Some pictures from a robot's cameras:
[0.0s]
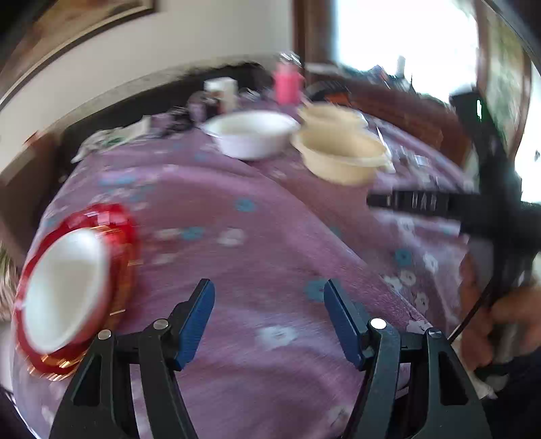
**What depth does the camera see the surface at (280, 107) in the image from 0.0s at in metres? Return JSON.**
{"value_m": 0.564}

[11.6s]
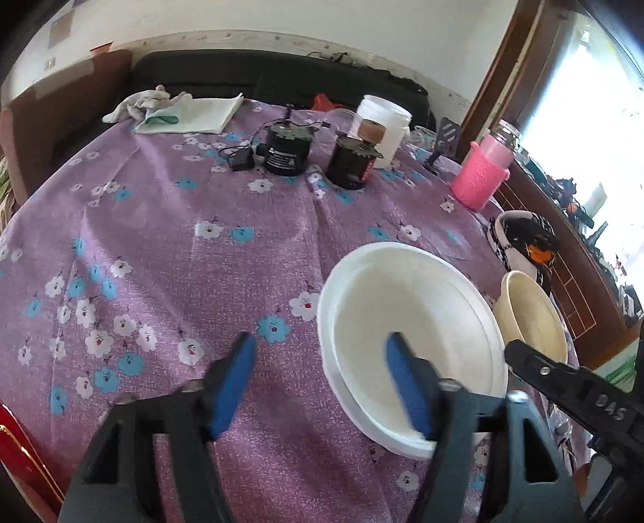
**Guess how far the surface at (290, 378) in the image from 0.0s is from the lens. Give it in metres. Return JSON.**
{"value_m": 0.107}

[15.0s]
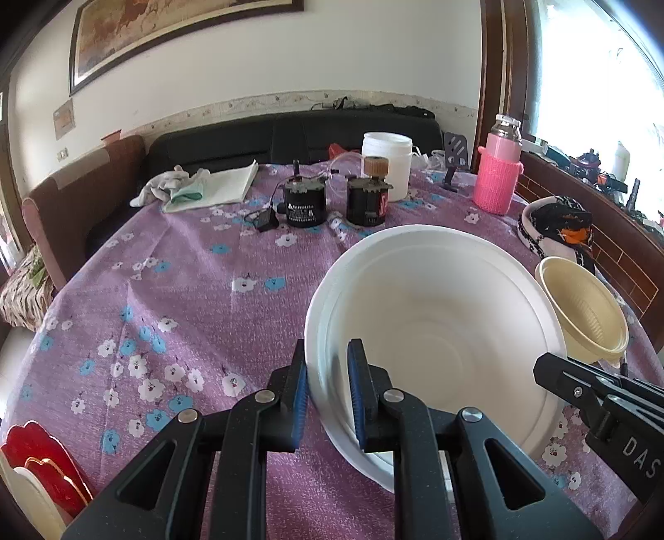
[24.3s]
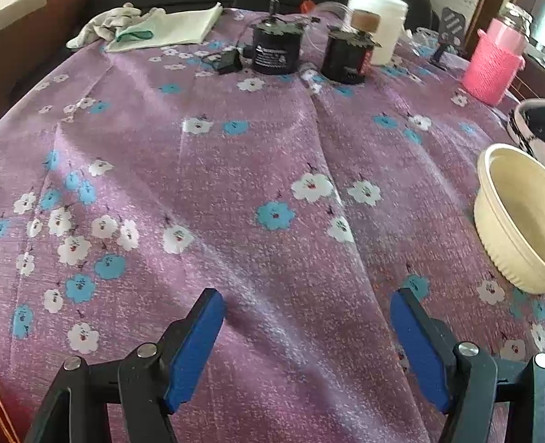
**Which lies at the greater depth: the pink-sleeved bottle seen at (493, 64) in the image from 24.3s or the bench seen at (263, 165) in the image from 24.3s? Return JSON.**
{"value": "pink-sleeved bottle"}

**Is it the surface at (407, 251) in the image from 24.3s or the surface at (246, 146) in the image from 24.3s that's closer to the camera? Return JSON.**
{"value": "surface at (407, 251) in the image from 24.3s"}

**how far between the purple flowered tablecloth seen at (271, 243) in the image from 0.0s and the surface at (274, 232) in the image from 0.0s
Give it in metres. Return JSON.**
{"value_m": 0.015}

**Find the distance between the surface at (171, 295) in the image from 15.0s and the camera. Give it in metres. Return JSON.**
{"value_m": 0.233}

